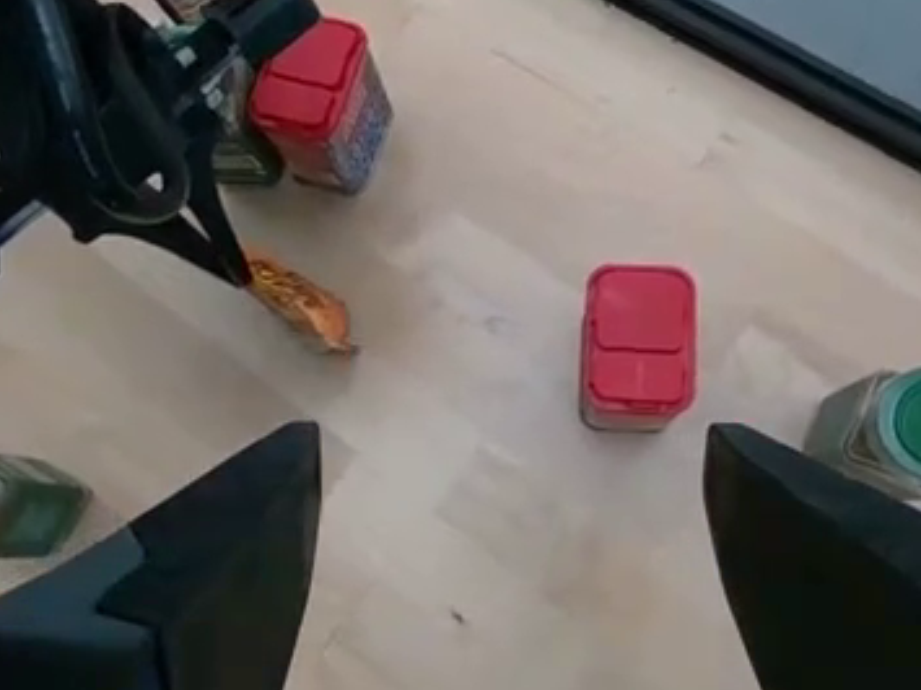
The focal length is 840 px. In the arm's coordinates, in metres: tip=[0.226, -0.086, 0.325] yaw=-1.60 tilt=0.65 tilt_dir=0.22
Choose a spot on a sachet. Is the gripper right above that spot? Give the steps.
Sachet: at (291, 302)
Going straight down, the gripper lands at: (572, 512)
Offset right in the image ≈ -0.133 m
Offset up in the image ≈ 0.102 m
Image right, in the arm's axes = (cos(yaw), sin(yaw)) = (cos(-1.60), sin(-1.60)) = (-0.029, -1.000)
Image up, in the arm's axes = (-sin(yaw), cos(yaw)) = (1.000, -0.029)
Move = offset right · image right + offset up · image up = -0.133 · (-0.029, -1.000) + 0.102 · (1.000, -0.029) = (0.106, 0.130) m
New position = tip + move = (0.226, -0.086) + (0.106, 0.130) = (0.332, 0.044) m
Length of the move = √(0.106² + 0.130²) = 0.168 m
Lined up (within 0.02 m)? 0.168 ≥ 0.02, so no
